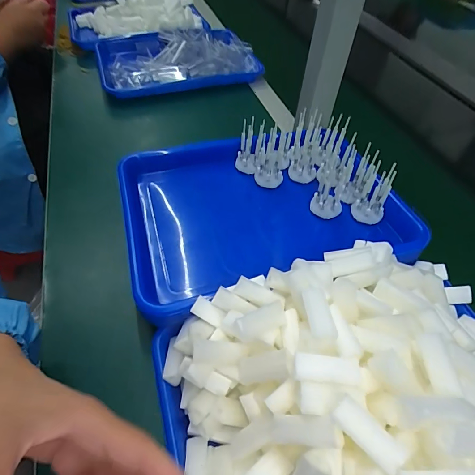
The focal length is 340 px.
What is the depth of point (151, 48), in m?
0.729
